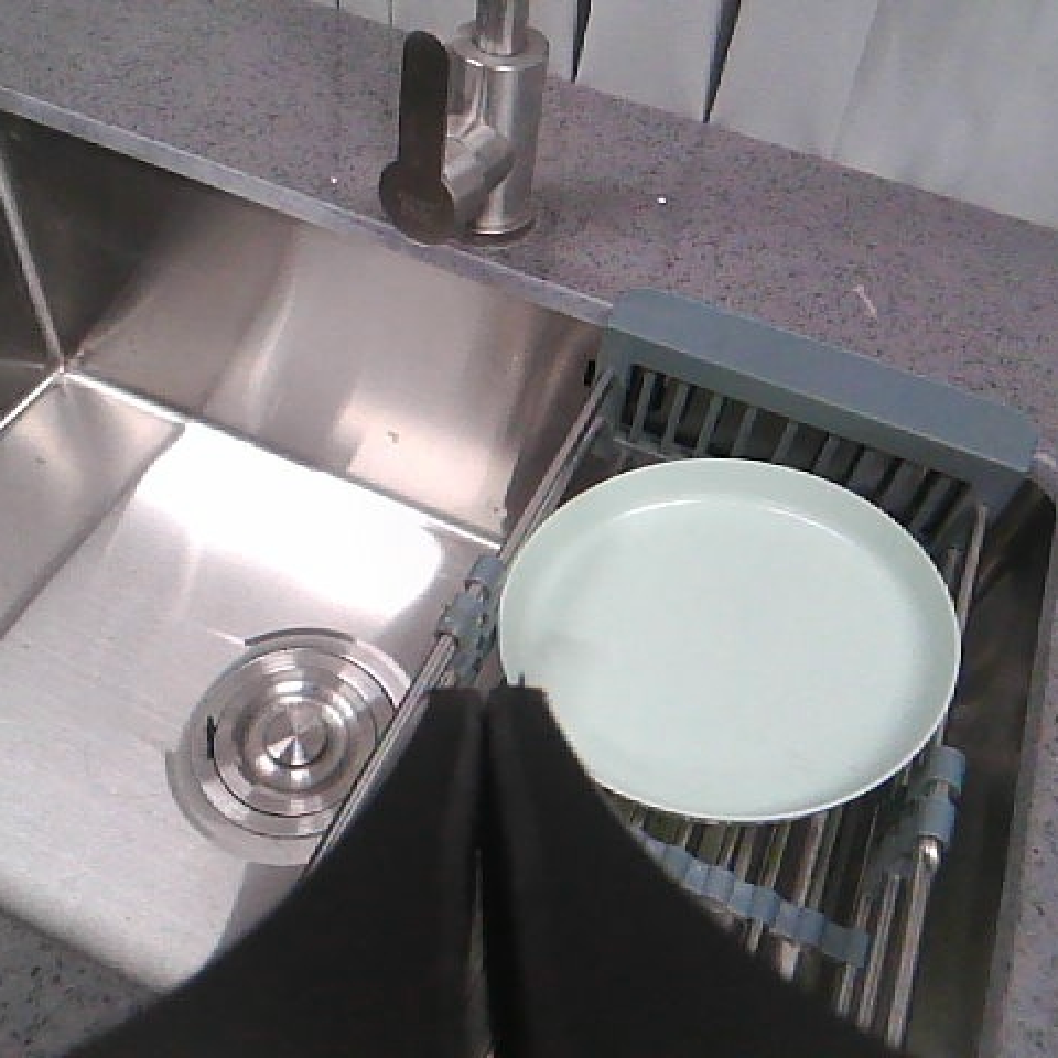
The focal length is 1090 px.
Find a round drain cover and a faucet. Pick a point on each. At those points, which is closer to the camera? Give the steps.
Round drain cover: pixel (292, 737), depth ~ 58.5 cm
Faucet: pixel (470, 133), depth ~ 49.0 cm
Comparison: 49.0 < 58.5
Closer: faucet
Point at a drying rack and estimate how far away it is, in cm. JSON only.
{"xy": [821, 395], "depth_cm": 48.6}
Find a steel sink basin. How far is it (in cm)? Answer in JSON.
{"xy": [113, 574], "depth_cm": 64.2}
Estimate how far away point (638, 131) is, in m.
0.618
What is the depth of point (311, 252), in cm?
56.9
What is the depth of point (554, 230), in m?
0.553
